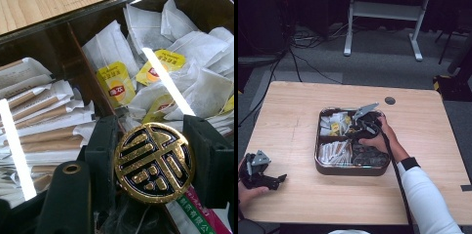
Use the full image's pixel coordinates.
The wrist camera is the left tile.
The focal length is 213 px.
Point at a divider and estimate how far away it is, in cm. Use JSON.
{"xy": [81, 54], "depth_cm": 15.6}
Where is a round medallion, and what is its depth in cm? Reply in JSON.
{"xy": [153, 162], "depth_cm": 8.1}
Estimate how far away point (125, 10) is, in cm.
16.6
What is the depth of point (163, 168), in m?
0.080
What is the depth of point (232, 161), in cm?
7.0
